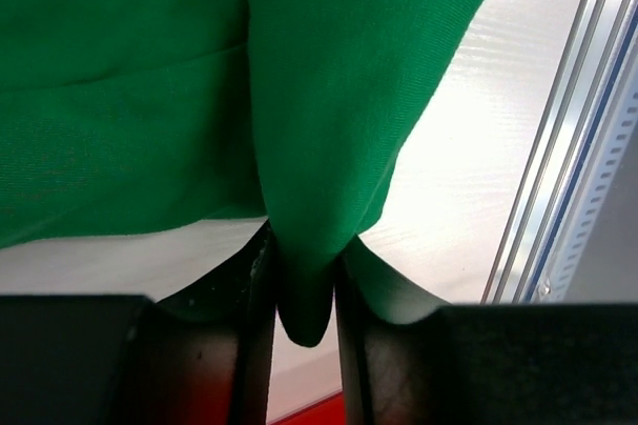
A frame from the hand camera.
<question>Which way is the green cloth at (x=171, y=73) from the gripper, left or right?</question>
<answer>left</answer>
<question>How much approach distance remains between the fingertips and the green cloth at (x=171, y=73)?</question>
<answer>2.1 cm</answer>
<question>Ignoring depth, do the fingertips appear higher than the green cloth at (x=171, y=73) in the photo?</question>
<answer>no</answer>
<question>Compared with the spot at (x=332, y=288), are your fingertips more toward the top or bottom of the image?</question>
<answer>top</answer>
